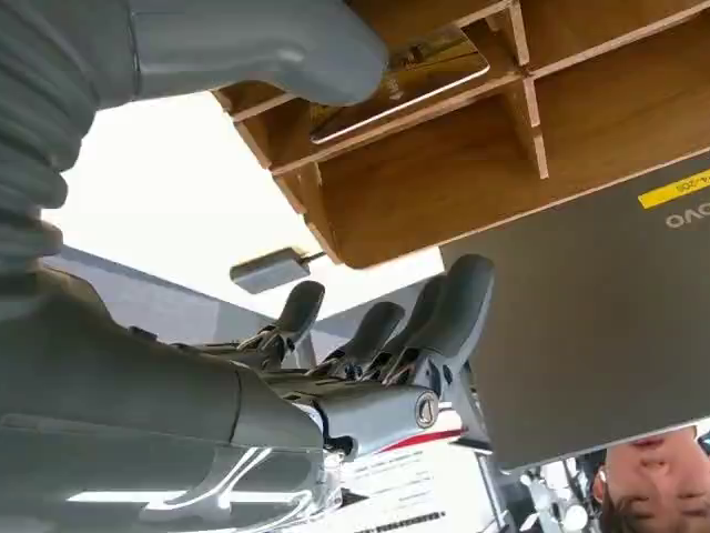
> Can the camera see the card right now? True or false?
true
